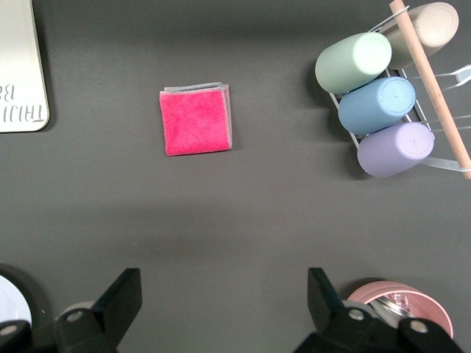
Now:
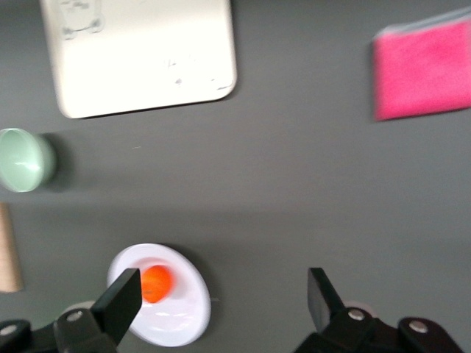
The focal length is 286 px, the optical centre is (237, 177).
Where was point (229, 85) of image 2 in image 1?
[43, 119]
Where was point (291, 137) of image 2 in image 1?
[101, 167]
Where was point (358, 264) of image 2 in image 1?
[162, 268]
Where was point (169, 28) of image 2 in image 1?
out of view
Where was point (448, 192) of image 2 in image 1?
[220, 210]
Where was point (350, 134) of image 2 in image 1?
[149, 166]
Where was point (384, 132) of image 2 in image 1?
[173, 165]
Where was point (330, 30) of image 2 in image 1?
[128, 82]
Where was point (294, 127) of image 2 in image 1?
[103, 159]
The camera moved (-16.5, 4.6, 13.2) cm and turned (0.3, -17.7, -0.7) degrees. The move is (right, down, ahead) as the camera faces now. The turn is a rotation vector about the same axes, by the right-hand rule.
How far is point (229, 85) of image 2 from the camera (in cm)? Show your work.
Match in image 1: (43, 119)
Lens distortion: small
With the camera's turn undone = (43, 119) rotated by (-0.3, 17.7, 0.7) degrees = (153, 127)
Parallax in x = 153 - 229 = -76 px
Pixels from centre = 153 - 237 = -84 px
Depth = (focal length * move right - pixels from centre * move ahead) / parallax = (286 * (-16.5) - (-84) * 13.2) / (-76) = (-4719 - (-1108.8)) / (-76) = -3610.2 / (-76) = 47.5 cm
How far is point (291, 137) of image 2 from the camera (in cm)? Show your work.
Match in image 1: (101, 167)
Lens distortion: small
With the camera's turn undone = (101, 167) rotated by (-0.3, 17.7, 0.7) degrees = (198, 168)
Parallax in x = 198 - 291 = -93 px
Pixels from centre = 198 - 237 = -39 px
Depth = (focal length * move right - pixels from centre * move ahead) / parallax = (286 * (-16.5) - (-39) * 13.2) / (-93) = (-4719 - (-514.8)) / (-93) = -4204.2 / (-93) = 45.2 cm
